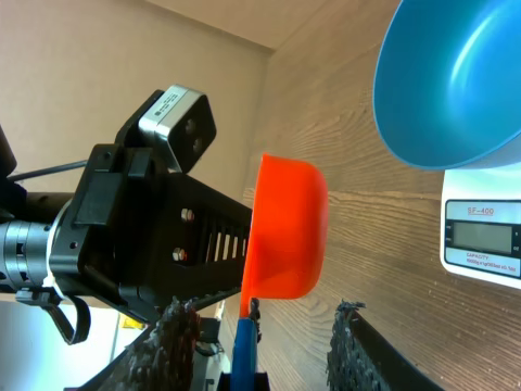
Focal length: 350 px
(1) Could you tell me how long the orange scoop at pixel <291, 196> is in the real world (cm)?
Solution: 5.6 centimeters
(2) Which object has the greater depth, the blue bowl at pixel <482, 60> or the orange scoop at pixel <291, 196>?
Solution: the blue bowl
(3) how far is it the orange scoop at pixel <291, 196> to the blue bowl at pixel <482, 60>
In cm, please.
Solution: 23.8 centimeters
